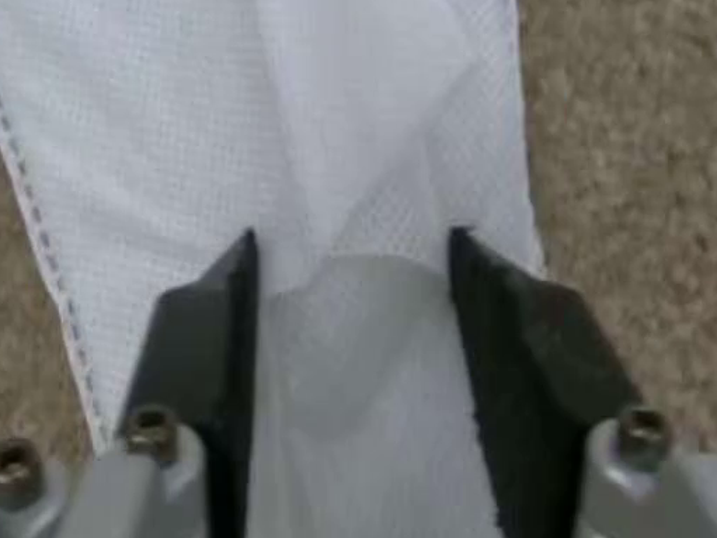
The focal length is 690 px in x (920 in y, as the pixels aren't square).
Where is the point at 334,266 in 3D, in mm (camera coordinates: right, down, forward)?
(-5, 0, 128)

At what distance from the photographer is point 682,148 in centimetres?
13.9

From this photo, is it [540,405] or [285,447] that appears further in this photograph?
[285,447]

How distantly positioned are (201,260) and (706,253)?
3.74 inches

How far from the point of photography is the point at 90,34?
131mm

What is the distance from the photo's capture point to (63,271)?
0.415 ft

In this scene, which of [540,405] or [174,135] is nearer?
[540,405]

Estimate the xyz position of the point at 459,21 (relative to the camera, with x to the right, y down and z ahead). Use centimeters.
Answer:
(1.9, -3.5, 13.3)

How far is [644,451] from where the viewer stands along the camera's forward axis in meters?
0.080

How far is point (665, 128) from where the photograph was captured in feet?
0.457

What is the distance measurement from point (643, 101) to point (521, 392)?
0.067 metres

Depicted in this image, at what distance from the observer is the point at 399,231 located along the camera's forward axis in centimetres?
12.9

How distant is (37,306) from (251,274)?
4.5 cm

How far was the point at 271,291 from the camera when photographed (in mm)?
127

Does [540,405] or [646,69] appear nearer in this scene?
[540,405]

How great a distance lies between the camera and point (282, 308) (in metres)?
0.127

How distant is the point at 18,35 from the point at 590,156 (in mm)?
114

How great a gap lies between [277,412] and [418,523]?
29mm

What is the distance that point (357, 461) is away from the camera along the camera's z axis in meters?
0.123

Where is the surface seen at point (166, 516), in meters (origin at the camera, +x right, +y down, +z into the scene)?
(-0.021, 0.021, 0.074)

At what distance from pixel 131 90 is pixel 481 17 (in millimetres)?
69
